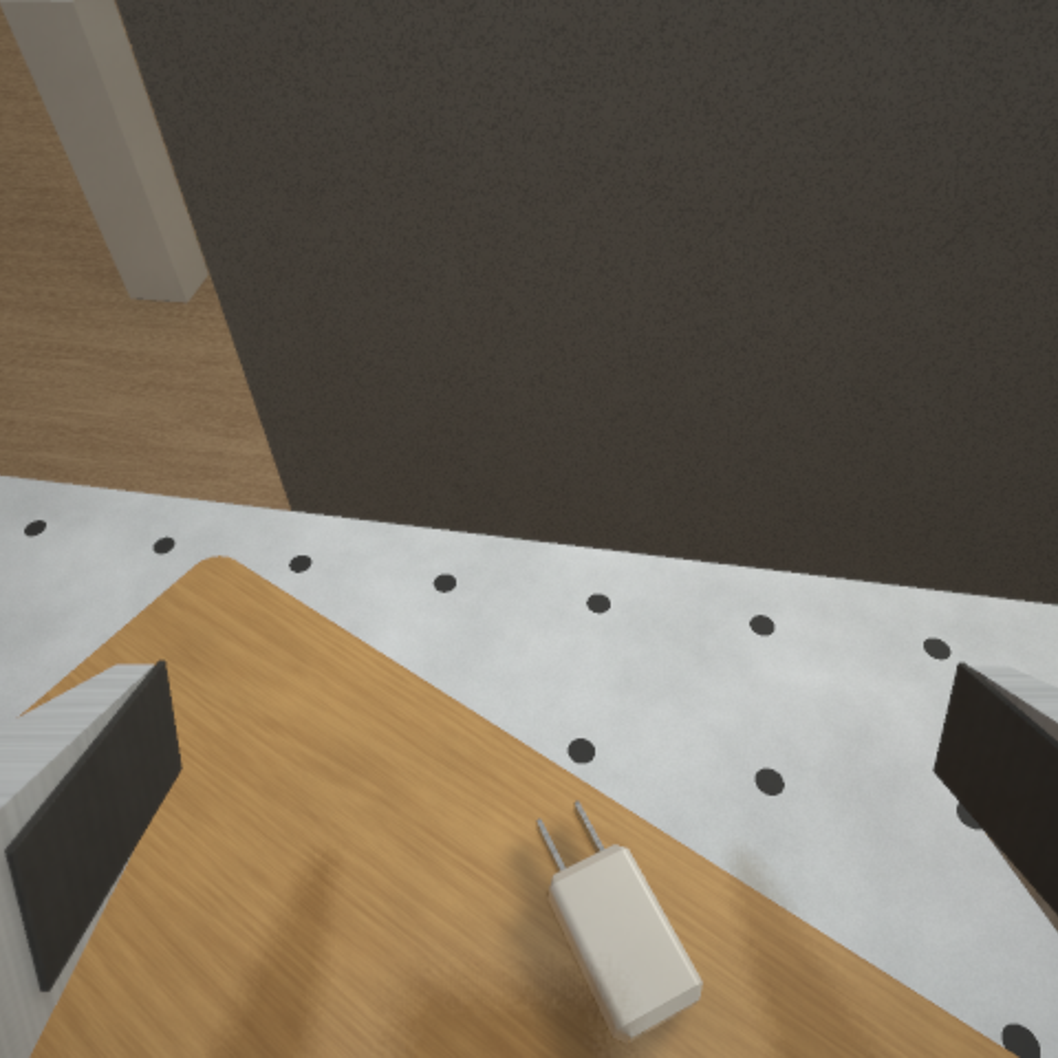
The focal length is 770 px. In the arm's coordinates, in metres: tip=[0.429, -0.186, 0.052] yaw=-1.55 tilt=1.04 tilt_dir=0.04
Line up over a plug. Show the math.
Plug: at (620, 937)
Spot straight below the gripper: (540, 953)
Error right in the image ≈ 0.020 m
Error up in the image ≈ 0.001 m
Image right, in the arm's axes = (cos(yaw), sin(yaw)) = (cos(-1.55), sin(-1.55)) = (0.021, -1.000)
Image up, in the arm's axes = (-sin(yaw), cos(yaw)) = (1.000, 0.021)
Move = error right × image right + error up × image up = 0.020 × (0.021, -1.000) + 0.001 × (1.000, 0.021) = (0.001, -0.020) m
Target = tip + move = (0.429, -0.186) + (0.001, -0.020) = (0.430, -0.206) m
Length of the move = √(0.001² + (-0.020)²) = 0.02002 m
Already lined up (within 0.02 m)? 0.02002 ≥ 0.02, so no
